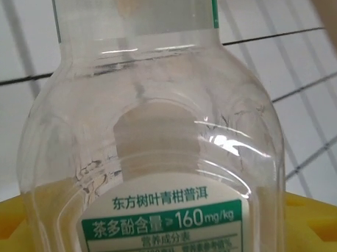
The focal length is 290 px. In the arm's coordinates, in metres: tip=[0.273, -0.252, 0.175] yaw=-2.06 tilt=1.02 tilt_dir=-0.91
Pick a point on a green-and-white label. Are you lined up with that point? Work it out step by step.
Green-and-white label: at (161, 228)
Spot straight below the gripper: (44, 215)
Offset right in the picture ~ -0.023 m (as if seen from straight overhead; perspective puts the point's pixel right of the landing spot)
Offset up in the picture ~ -0.009 m
Picture right, in the arm's axes = (cos(yaw), sin(yaw)) = (cos(-2.06), sin(-2.06)) = (-0.470, -0.883)
Picture up, in the arm's axes = (-sin(yaw), cos(yaw)) = (0.883, -0.470)
Move = offset right * picture right + offset up * picture up = -0.023 * (-0.470, -0.883) + (-0.009) * (0.883, -0.470) = (0.003, 0.025) m
New position = tip + move = (0.273, -0.252) + (0.003, 0.025) = (0.276, -0.227) m
Length of the move = sqrt(0.003**2 + 0.025**2) = 0.025 m
Lined up (within 0.02 m)? 0.025 >= 0.02, so no
